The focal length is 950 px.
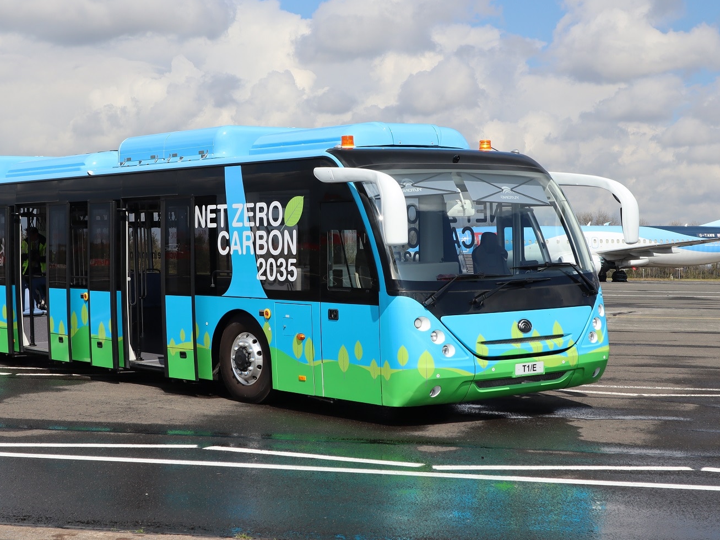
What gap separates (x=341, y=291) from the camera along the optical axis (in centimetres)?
949

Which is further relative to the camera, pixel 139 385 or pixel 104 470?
pixel 139 385

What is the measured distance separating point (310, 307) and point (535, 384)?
2391mm

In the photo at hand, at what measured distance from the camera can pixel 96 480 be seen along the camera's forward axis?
734 centimetres

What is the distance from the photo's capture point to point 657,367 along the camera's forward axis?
14.5m

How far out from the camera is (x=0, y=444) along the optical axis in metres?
8.75

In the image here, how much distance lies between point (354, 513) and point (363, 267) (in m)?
3.27

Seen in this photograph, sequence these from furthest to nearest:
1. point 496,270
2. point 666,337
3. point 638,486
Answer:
point 666,337
point 496,270
point 638,486

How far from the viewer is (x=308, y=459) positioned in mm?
7987

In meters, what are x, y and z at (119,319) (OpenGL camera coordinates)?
(-3.16, -0.65, -12.44)

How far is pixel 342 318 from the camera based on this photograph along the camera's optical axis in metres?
9.45

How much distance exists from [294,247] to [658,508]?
4859mm

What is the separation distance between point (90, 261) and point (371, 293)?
5.34 m

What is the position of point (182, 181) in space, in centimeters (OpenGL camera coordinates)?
(-220, 110, -1170)

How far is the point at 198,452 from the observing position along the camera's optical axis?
27.5 ft

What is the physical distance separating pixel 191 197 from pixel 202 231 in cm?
48

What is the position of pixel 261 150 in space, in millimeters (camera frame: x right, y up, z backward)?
(-1150, 1397, -11061)

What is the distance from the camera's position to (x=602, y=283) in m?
49.6

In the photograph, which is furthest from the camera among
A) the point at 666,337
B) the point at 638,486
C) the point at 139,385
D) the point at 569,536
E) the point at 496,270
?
the point at 666,337

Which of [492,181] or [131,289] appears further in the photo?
[131,289]

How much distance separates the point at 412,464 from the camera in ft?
25.8

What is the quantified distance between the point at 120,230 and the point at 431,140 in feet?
14.7

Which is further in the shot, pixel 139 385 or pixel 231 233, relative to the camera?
pixel 139 385
